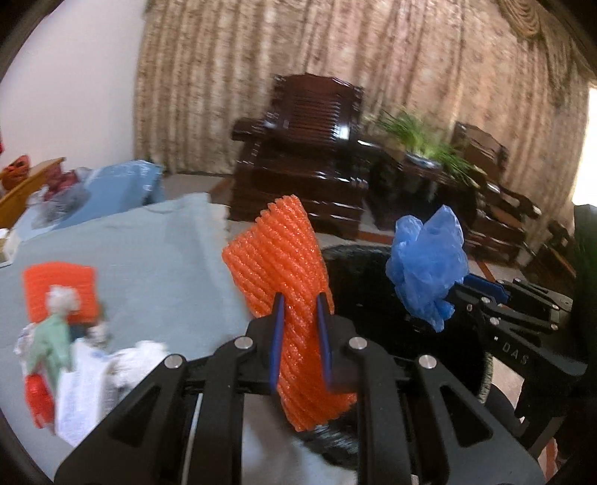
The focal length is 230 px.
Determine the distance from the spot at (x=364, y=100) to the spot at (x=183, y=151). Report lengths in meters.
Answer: 1.77
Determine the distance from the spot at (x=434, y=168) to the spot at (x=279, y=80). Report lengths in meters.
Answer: 1.31
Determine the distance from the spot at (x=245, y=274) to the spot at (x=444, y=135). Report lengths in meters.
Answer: 2.22
